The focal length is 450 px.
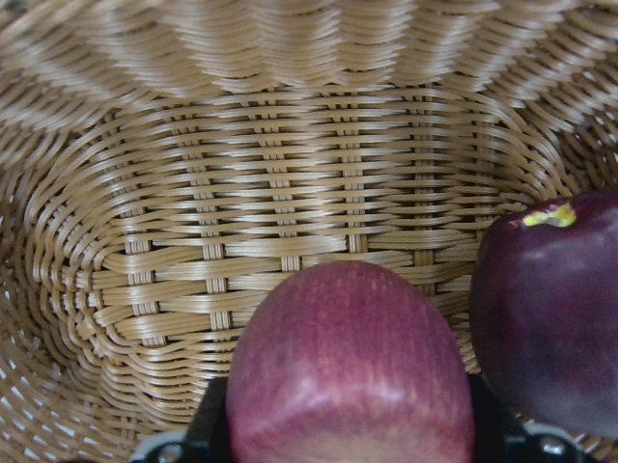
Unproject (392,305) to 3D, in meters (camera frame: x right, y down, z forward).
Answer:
(0.024, 0.022, 0.134)

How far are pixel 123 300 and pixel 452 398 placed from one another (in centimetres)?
15.3

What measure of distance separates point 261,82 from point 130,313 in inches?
4.78

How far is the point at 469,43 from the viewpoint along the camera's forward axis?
0.542 ft

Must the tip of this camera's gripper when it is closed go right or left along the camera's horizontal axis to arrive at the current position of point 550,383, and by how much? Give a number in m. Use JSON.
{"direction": "right", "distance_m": 0.073}

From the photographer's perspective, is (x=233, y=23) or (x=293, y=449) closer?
(x=293, y=449)

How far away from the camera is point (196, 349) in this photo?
214 mm

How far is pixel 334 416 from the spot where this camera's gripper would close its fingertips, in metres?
0.048

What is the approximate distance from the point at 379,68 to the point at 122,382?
0.617ft

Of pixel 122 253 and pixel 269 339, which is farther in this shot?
pixel 122 253

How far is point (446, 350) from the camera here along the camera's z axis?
13.3 centimetres

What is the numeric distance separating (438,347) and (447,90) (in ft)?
0.384

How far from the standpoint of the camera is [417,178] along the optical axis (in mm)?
203

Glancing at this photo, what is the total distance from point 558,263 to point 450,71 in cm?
8.8

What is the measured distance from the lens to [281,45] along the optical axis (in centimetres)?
16.2

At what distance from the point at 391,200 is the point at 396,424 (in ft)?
0.365

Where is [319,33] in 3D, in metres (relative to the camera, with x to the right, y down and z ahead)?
(0.003, -0.069, 0.155)

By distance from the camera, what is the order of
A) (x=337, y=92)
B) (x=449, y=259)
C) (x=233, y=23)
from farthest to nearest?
(x=449, y=259) → (x=337, y=92) → (x=233, y=23)

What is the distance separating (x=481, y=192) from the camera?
20.7cm

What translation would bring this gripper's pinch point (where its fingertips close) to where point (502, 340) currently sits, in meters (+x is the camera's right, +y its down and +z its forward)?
(0.060, -0.017, 0.008)

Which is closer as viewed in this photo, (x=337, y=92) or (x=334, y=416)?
(x=334, y=416)

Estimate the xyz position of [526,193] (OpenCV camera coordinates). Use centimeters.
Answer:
(10.0, -1.8, 20.8)

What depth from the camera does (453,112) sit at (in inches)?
7.79

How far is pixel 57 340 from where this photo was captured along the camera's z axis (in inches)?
8.43

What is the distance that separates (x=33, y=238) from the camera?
0.201 m

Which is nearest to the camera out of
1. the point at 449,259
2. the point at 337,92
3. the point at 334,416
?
the point at 334,416

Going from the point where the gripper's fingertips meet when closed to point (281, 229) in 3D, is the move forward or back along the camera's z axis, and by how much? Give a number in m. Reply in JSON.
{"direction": "forward", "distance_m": 0.042}
